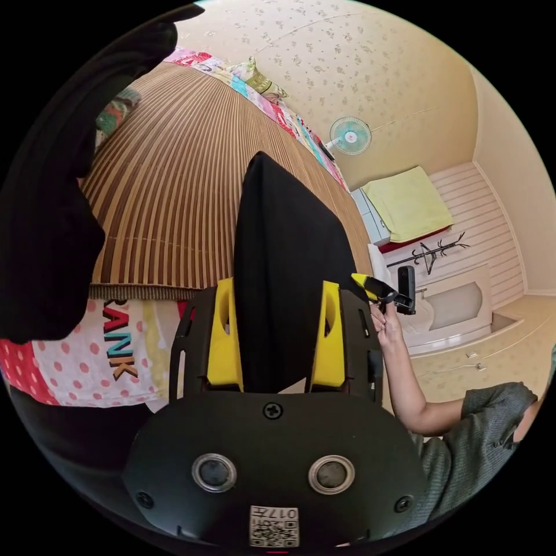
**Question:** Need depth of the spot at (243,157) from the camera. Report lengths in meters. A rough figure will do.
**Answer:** It's about 0.31 m away.

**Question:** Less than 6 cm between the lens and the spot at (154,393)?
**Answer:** No.

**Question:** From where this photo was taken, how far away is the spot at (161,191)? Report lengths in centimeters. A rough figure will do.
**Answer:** The camera is 16 cm from the spot at (161,191).

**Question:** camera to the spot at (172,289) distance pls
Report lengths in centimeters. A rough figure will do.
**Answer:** Close to 15 cm.

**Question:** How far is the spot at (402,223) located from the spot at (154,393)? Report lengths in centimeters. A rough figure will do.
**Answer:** I get 292 cm.

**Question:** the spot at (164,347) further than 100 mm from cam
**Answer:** Yes.

